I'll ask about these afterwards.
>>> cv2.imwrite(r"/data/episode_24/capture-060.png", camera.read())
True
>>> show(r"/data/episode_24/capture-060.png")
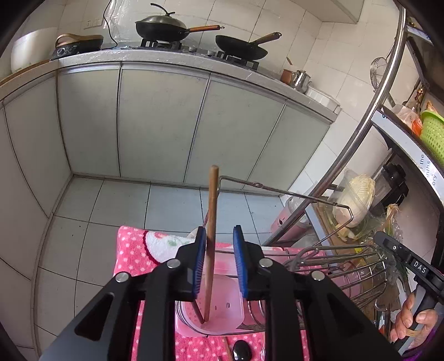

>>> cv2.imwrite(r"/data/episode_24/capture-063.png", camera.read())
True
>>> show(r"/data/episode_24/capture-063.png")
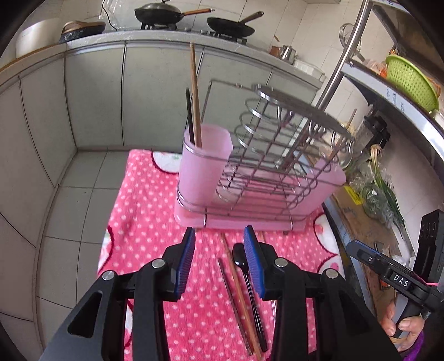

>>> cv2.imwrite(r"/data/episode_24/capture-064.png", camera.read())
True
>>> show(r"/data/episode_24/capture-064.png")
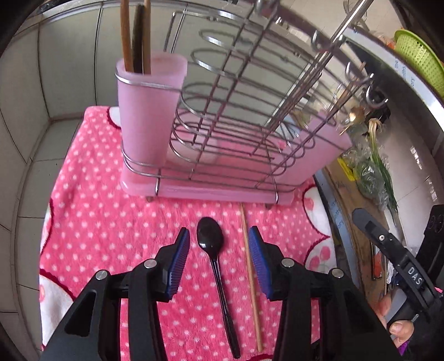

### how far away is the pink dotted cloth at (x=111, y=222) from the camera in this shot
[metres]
The pink dotted cloth at (x=111, y=222) sits about 0.180 meters away.

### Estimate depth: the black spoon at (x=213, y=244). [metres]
0.212 meters or so.

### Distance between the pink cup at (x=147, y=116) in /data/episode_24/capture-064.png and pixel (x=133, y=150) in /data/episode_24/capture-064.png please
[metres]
Looks like 0.051 meters.

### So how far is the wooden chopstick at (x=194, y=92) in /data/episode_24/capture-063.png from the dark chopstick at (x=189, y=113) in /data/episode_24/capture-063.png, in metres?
Looks like 0.027 meters.

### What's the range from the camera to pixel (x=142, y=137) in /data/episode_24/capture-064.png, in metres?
Around 0.141 meters.

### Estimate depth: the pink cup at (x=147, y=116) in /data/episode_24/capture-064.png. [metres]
I'd say 0.120 meters.

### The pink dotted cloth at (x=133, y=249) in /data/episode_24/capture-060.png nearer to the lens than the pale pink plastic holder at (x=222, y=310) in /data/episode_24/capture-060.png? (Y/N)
N.

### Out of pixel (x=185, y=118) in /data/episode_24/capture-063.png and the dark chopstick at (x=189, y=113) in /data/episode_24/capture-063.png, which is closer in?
Pretty sure it's the dark chopstick at (x=189, y=113) in /data/episode_24/capture-063.png.

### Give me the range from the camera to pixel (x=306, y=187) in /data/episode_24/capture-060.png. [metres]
Its depth is about 1.066 meters.

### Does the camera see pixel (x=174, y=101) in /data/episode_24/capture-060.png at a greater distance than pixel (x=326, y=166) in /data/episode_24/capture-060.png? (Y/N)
N.

